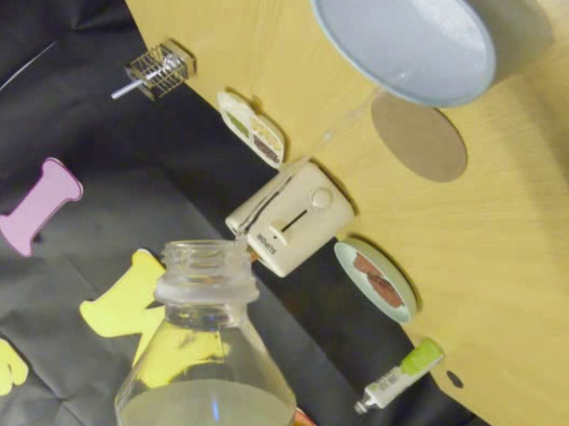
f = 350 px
Q: Now determine: the uncapped bottle at <204, 424> or the spot at <113, 313>, which is farther from the camera?
A. the spot at <113, 313>
B. the uncapped bottle at <204, 424>
A: A.
Q: How far apart are the uncapped bottle at <204, 424> and the spot at <137, 202> in real space, point to point?
A. 1095 millimeters
B. 724 millimeters
C. 479 millimeters
A: B.
Q: Which lies at the greater depth: the round coaster at <421, 140> or the spot at <137, 202>?
A. the spot at <137, 202>
B. the round coaster at <421, 140>
A: A.
Q: Roughly how much farther back than the spot at <267, 26> is the spot at <333, 391>?
A. 99 millimeters
B. 243 millimeters
C. 380 millimeters
D. 155 millimeters
A: C.
Q: Say the depth of the spot at <313, 202>.
A. 473 millimeters
B. 110 millimeters
C. 228 millimeters
A: A.
